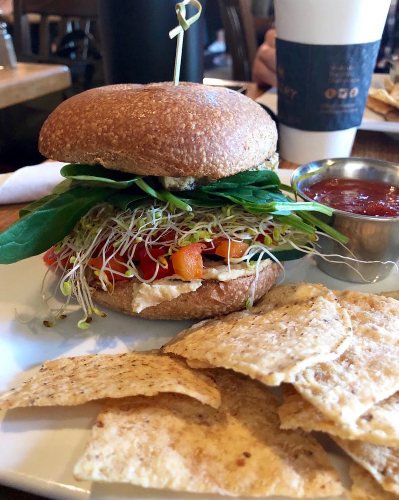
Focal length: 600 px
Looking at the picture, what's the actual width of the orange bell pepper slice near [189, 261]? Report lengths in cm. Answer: 1.5 cm.
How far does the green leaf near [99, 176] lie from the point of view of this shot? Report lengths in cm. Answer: 28.0 cm.
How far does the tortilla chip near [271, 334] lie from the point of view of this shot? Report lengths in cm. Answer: 24.2 cm.
